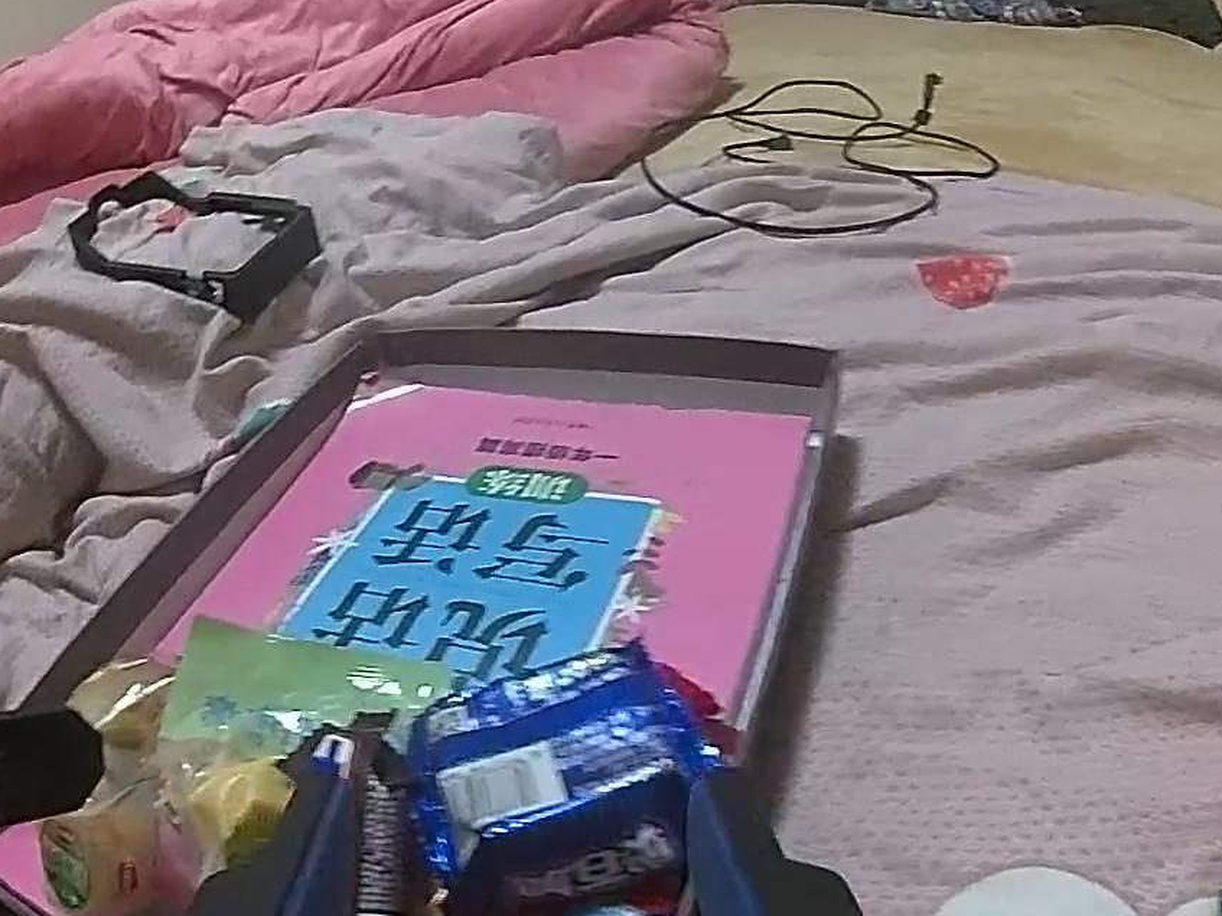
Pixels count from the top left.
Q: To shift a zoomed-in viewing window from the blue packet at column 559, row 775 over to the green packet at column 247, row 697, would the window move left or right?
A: Left
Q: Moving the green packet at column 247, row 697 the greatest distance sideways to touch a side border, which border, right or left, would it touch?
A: Right
